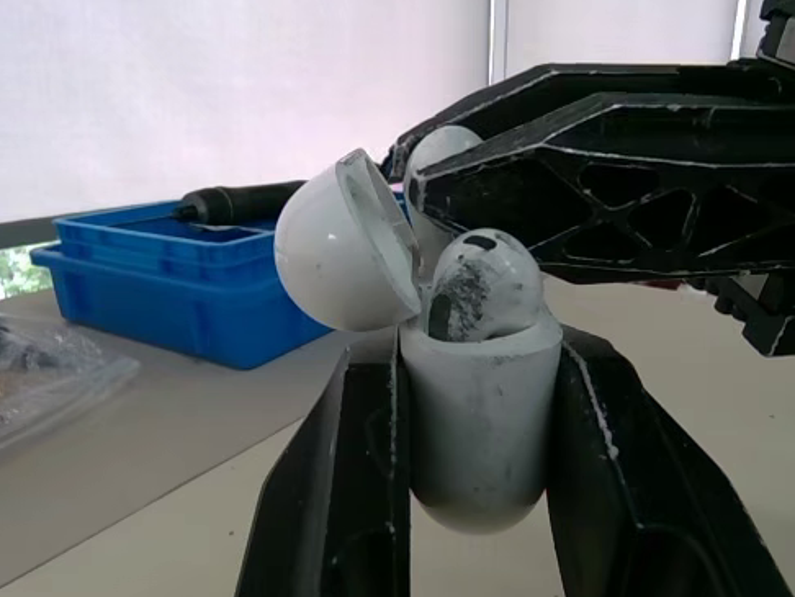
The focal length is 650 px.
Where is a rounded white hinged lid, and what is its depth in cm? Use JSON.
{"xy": [339, 249], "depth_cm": 7.0}
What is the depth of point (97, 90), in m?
0.746
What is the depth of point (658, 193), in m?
0.090
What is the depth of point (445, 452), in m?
0.076
